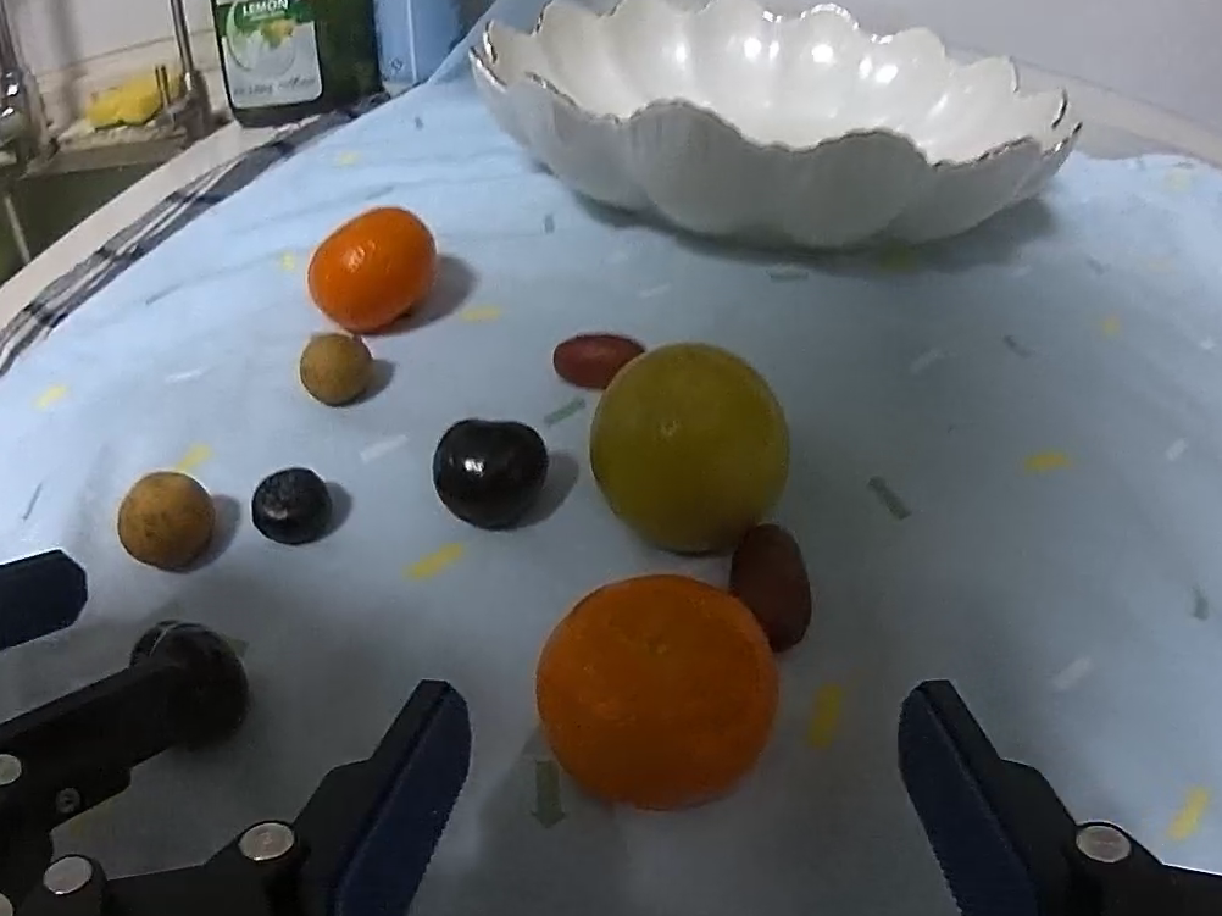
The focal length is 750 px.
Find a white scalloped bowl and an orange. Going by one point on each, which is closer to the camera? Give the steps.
White scalloped bowl: at (737, 154), depth: about 22.3 cm
Orange: at (656, 677), depth: about 12.2 cm
Depths: 12.2 < 22.3
Answer: orange
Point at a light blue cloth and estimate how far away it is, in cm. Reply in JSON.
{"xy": [1116, 522], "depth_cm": 19.2}
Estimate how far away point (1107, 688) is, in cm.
15.5
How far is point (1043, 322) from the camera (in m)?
0.27
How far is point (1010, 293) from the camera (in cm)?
28.2
